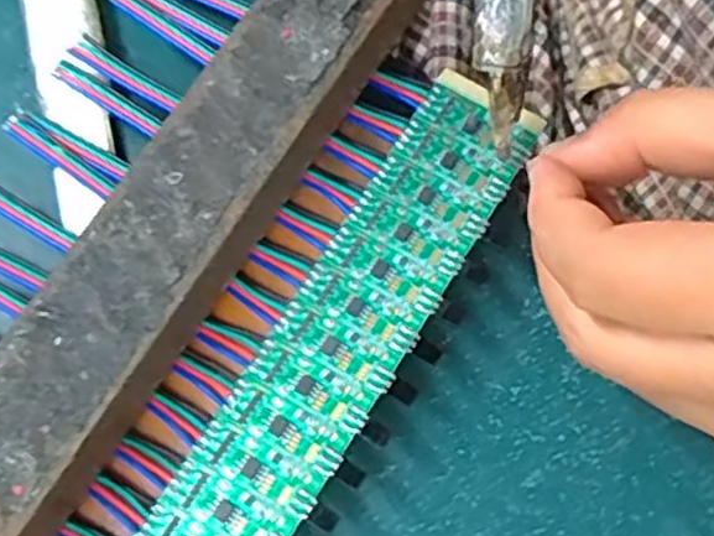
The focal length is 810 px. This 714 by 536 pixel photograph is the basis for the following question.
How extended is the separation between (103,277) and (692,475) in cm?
15.8

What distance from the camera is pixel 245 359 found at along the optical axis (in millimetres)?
211

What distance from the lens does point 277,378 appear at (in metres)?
0.208

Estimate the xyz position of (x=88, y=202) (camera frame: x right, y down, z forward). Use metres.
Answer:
(-0.077, -0.019, 0.245)

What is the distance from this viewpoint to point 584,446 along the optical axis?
21.2 cm

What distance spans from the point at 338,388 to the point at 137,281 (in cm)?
5.5

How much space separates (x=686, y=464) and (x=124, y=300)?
15.0 cm

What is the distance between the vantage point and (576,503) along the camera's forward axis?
0.680ft

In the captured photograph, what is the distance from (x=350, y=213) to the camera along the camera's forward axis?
8.69 inches

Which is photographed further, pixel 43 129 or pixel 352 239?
pixel 43 129

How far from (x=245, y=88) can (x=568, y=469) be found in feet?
0.427

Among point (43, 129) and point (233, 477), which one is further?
point (43, 129)

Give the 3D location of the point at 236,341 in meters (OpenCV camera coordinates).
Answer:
(-0.031, 0.019, 0.212)

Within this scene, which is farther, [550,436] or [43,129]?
[43,129]

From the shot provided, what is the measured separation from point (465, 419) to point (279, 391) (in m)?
0.051

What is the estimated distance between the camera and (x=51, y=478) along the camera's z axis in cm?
18.5

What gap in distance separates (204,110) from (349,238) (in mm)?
49

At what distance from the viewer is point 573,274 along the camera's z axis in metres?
0.177

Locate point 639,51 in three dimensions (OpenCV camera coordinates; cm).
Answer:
(9.8, -7.5, 28.0)

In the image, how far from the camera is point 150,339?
7.66 inches

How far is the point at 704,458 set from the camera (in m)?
0.208
